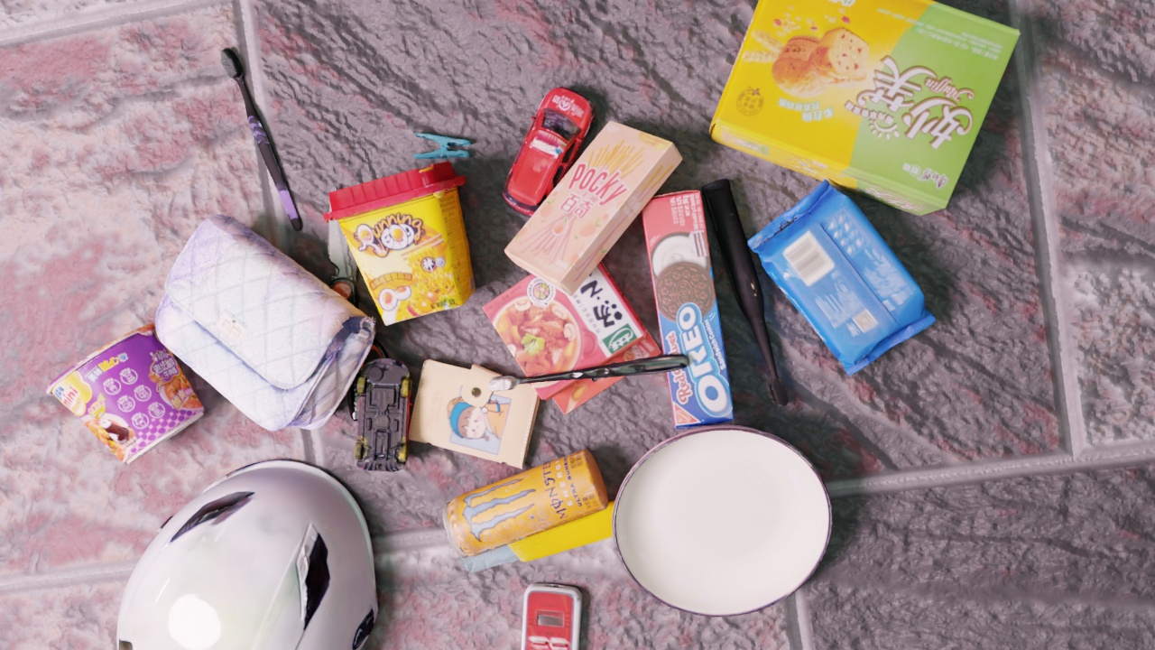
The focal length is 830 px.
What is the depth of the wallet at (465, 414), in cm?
78.7
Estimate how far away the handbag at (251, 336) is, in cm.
75.5
